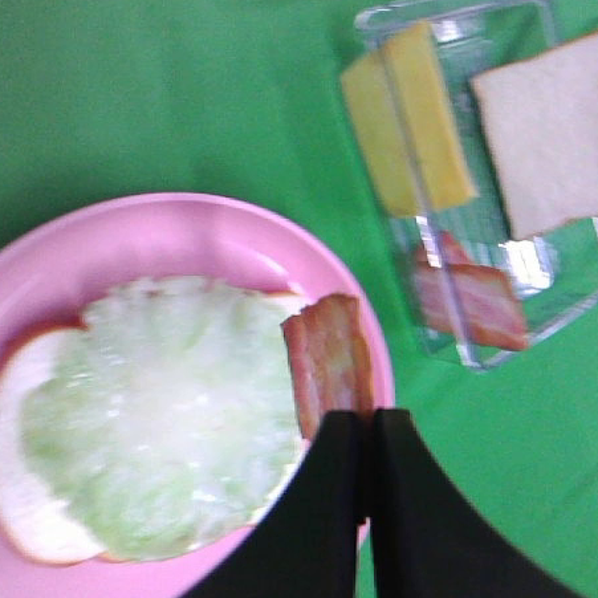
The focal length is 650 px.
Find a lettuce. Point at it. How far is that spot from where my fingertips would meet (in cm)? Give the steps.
Where the fingertips would meet: at (360, 457), depth ≈ 12.1 cm
Lettuce: at (153, 422), depth ≈ 26.8 cm
Ahead = object depth − fingertip depth = 26.8 − 12.1 = 14.7 cm
Right of the fingertips ≈ -8.4 cm
Down from the fingertips ≈ 2.4 cm
Total distance = √(ahead² + right² + down²) = √(14.7² + (-8.4)² + 2.4²) = 17.1 cm
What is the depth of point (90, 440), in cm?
25.7
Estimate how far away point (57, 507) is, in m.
0.25
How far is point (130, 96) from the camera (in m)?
0.30
